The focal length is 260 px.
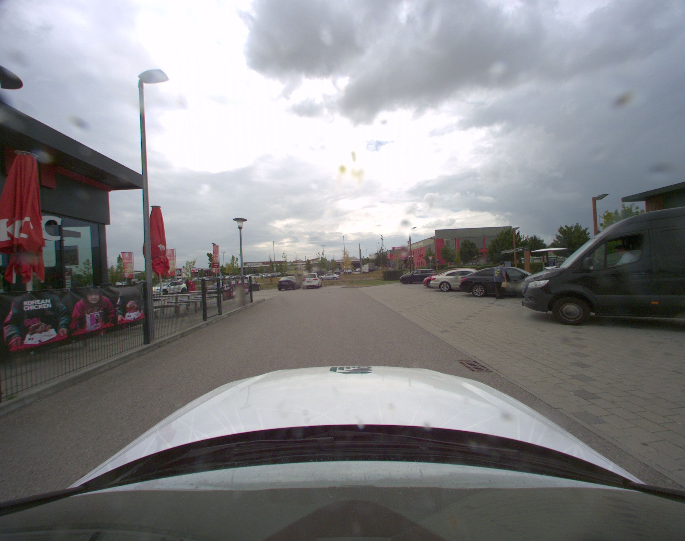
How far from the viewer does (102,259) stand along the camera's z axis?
12.1 m

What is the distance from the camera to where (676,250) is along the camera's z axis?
5.28 metres

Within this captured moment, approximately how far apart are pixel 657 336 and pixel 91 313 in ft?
33.6

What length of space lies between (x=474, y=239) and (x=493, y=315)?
7482 cm

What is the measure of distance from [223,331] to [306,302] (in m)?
6.44

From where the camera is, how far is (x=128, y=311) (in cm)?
477

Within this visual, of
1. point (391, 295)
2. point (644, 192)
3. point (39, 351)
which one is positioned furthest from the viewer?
point (644, 192)

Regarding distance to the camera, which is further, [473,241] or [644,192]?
[473,241]

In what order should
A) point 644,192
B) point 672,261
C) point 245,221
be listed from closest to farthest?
point 672,261 → point 245,221 → point 644,192

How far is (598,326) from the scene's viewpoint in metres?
5.91

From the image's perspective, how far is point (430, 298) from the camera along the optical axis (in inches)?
510

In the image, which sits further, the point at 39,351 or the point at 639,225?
the point at 639,225

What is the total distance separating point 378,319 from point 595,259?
5.51 metres

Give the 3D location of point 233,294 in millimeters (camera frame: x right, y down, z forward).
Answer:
(-4490, 996, 10116)

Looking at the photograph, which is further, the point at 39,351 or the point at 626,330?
the point at 626,330

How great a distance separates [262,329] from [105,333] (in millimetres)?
3147

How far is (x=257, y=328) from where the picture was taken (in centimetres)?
708

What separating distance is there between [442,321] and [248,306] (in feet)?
27.2

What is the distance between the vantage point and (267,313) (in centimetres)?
957

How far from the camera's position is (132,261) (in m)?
40.1

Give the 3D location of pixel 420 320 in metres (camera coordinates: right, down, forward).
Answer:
(2.21, 1.53, 7.74)

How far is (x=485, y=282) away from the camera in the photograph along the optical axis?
40.8 feet

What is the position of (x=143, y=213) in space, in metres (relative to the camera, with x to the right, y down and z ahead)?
(-4.57, -1.24, 5.76)
